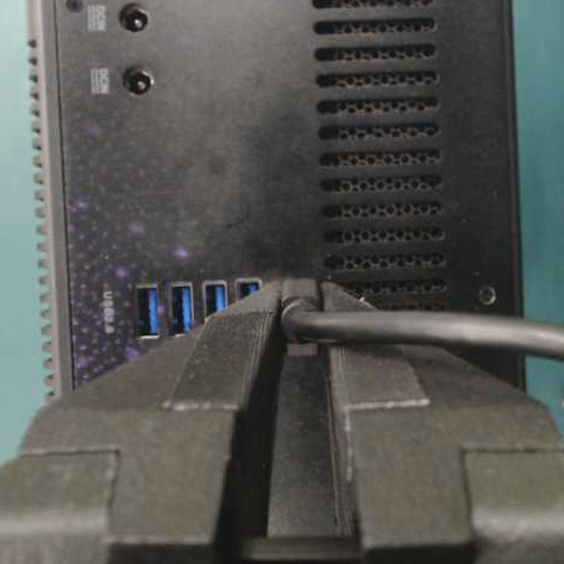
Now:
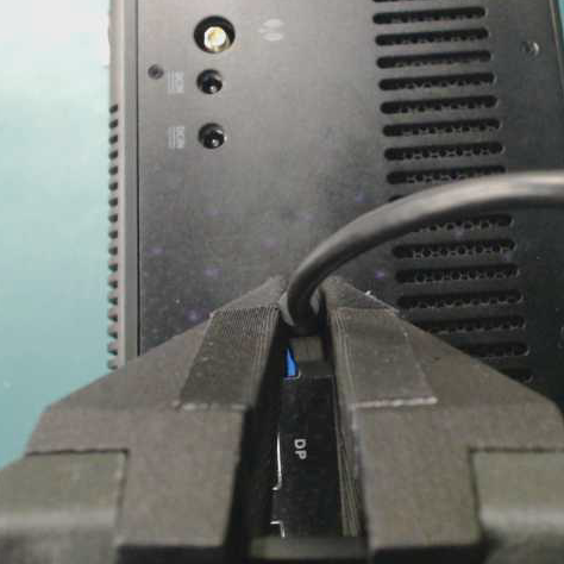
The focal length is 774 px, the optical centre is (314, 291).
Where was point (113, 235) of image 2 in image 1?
[38, 182]
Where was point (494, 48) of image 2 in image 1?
out of view
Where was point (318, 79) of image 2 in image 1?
[249, 18]
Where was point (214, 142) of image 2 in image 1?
[140, 85]
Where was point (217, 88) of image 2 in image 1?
[142, 23]
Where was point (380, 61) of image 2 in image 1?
[315, 0]
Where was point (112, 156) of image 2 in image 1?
[33, 96]
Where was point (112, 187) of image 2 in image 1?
[35, 131]
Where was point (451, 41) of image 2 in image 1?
out of view
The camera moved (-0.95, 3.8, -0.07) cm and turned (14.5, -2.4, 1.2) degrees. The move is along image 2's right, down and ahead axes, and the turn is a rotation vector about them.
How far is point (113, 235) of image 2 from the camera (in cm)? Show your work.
In image 1: (38, 182)
Lens distortion: small
Without the rotation = (38, 182) rotated by (-14.5, 2.4, -1.2) degrees = (75, 385)
Disparity in y = 385 - 235 = 150 px
Pixels from centre = 385 - 291 = 94 px
Depth = (focal length * move down - pixels from centre * move ahead) / disparity = (774 * 3.8 - 94 * (-0.07)) / 150 = (2941.2 - (-6.58)) / 150 = 2947.78 / 150 = 19.7 cm
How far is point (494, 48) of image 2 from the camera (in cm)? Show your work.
In image 1: out of view, so can't triangulate
Depth by eye ~ 20.0 cm
